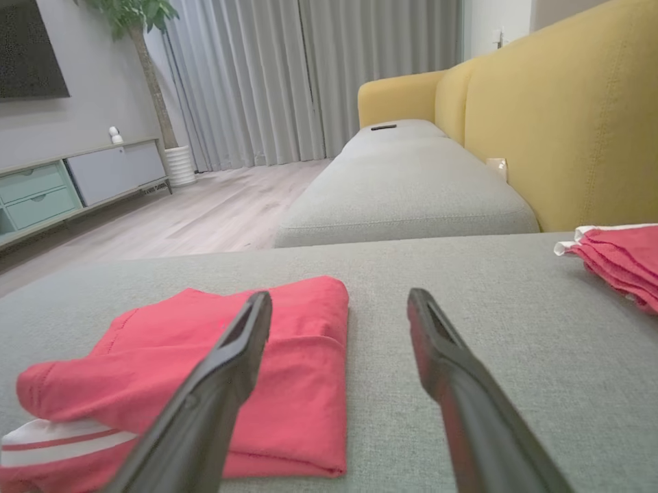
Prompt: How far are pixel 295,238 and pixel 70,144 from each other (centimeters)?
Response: about 274.6 cm

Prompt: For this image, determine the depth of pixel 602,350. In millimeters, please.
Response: about 226 mm

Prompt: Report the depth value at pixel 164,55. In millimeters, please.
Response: about 3705 mm

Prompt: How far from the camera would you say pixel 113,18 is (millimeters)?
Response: about 2967 mm

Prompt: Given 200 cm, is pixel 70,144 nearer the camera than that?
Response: no

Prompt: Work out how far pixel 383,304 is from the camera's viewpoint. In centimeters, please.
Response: about 30.9 cm

